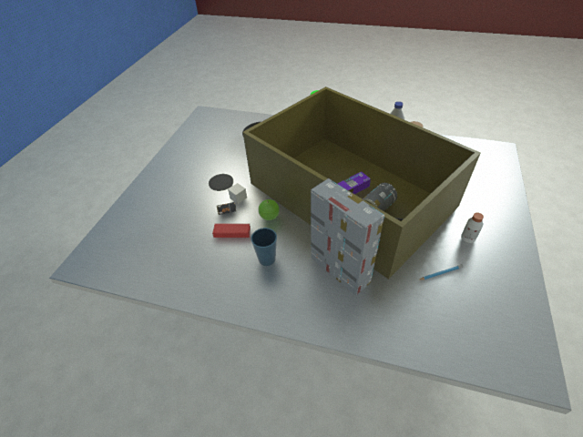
Question: How far does the camera sit from the box at [344, 235] in feet?
Answer: 2.9 feet.

Question: How far does the camera sit from the block at [231, 230] in feet?
Answer: 3.8 feet.

Question: How far does the camera sit from the bottle at [473, 228] in feet?
Answer: 3.5 feet.

